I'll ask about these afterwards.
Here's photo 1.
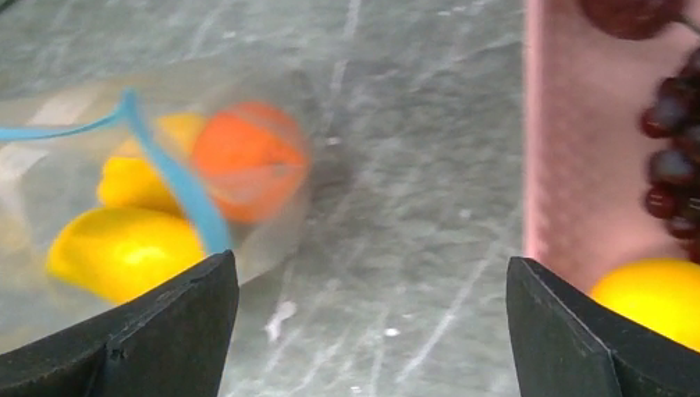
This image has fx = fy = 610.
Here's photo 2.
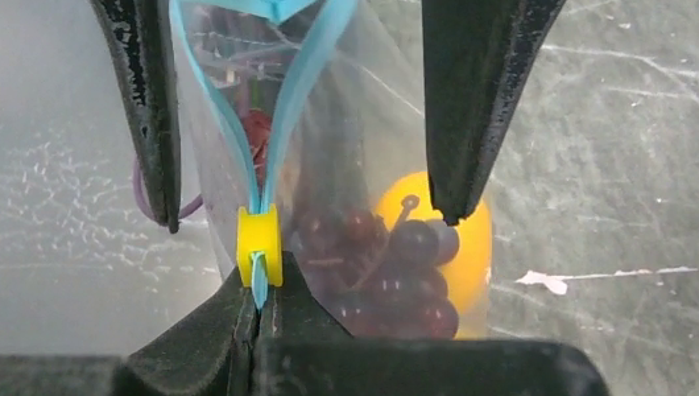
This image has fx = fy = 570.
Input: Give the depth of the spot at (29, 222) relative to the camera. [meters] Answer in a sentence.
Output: The camera is separated from the spot at (29, 222) by 0.503 m.
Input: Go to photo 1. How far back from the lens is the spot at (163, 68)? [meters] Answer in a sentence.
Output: The spot at (163, 68) has a depth from the camera of 0.504 m.
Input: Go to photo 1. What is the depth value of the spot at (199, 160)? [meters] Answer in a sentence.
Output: The spot at (199, 160) lies at roughly 0.374 m from the camera.
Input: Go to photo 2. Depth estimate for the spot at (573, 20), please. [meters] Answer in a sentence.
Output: The depth of the spot at (573, 20) is 0.475 m.
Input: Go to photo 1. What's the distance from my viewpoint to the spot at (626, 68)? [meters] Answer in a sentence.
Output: The picture puts the spot at (626, 68) at a depth of 0.377 m.
